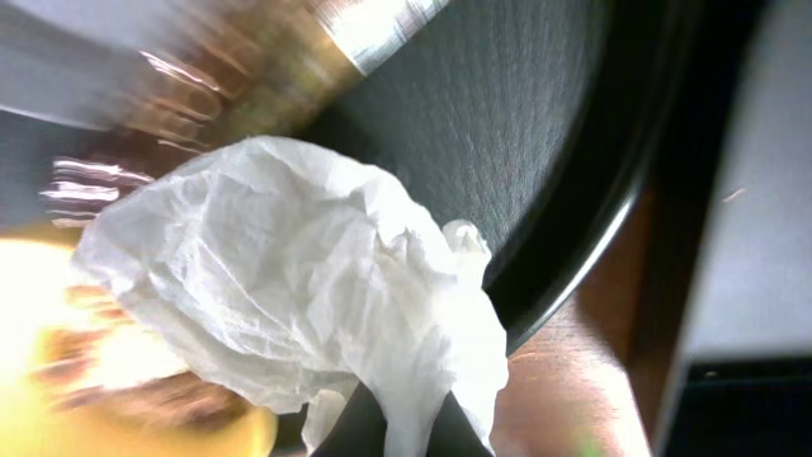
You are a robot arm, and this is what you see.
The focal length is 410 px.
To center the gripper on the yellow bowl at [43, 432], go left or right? left
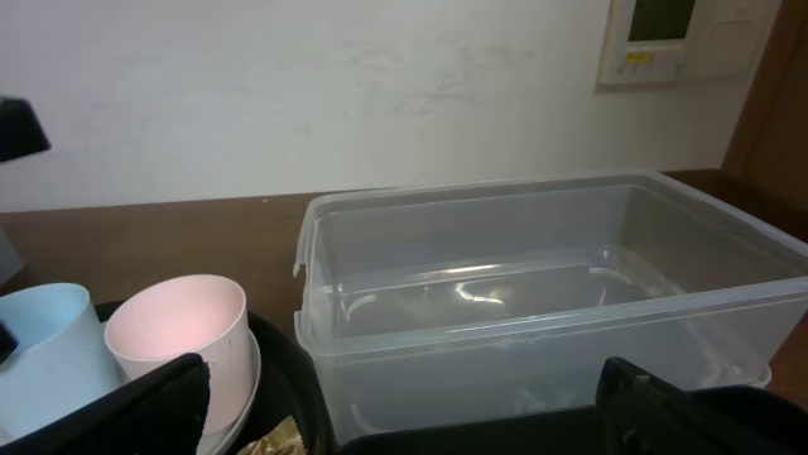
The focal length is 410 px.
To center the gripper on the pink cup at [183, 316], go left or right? left
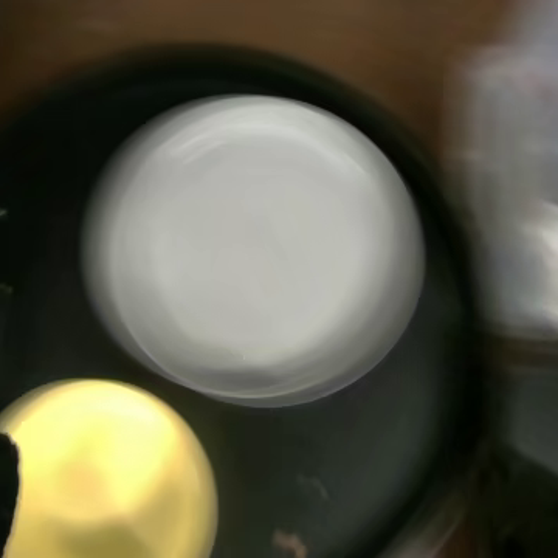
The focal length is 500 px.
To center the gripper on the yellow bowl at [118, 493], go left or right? left
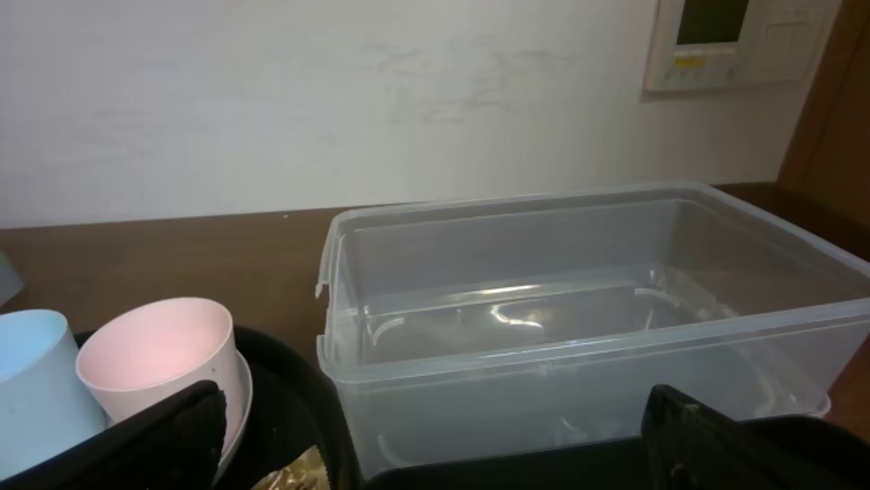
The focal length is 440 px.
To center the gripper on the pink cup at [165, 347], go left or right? left
